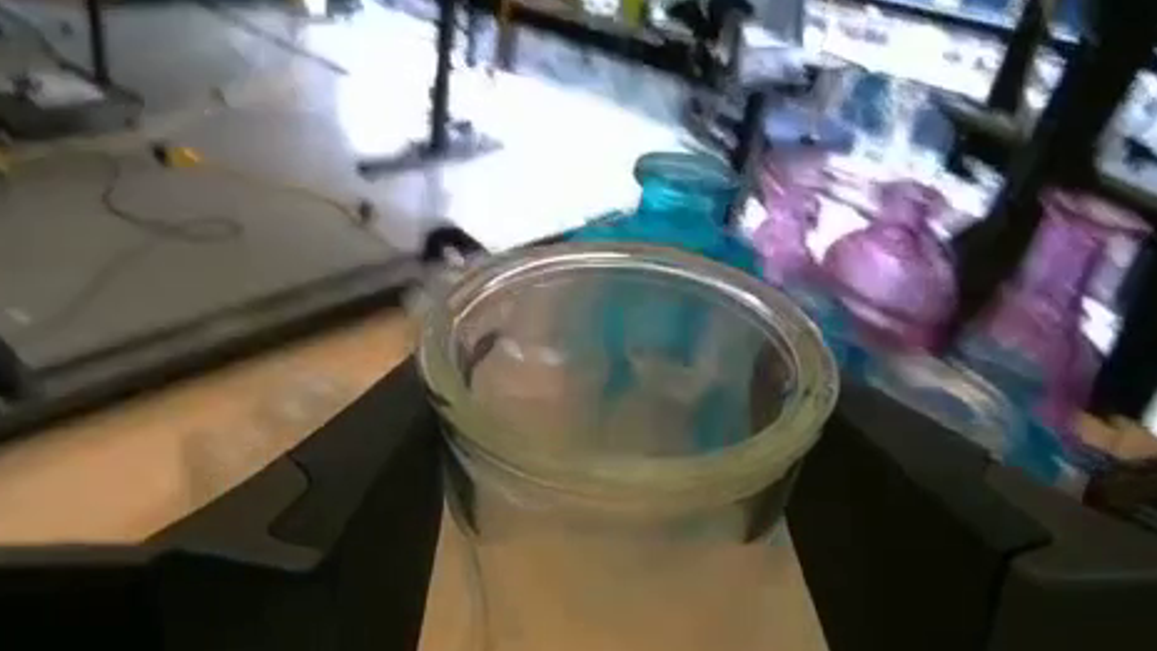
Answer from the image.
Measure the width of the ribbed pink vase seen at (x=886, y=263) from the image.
5.4 centimetres
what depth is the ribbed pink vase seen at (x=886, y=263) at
35.8 centimetres
